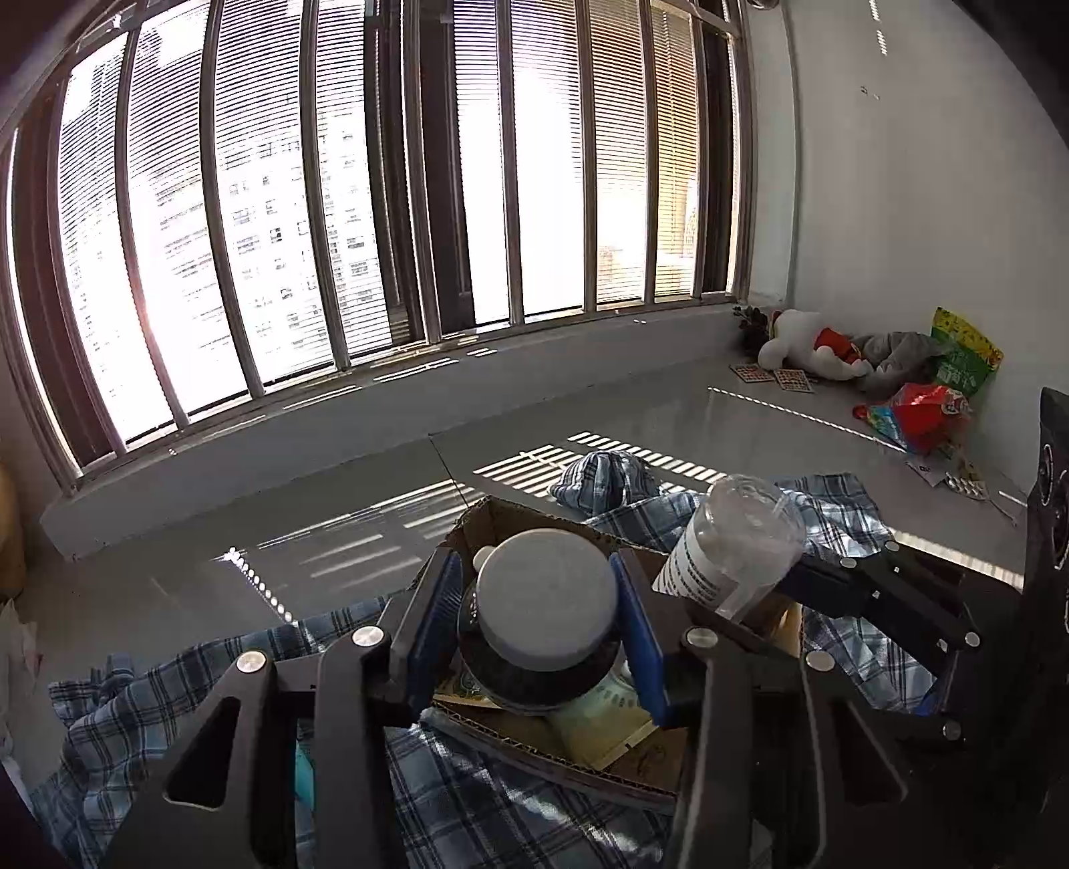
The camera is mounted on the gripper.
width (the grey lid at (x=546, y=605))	36 millimeters.
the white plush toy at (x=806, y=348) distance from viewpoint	584 millimeters.
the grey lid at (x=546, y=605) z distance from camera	98 millimeters.
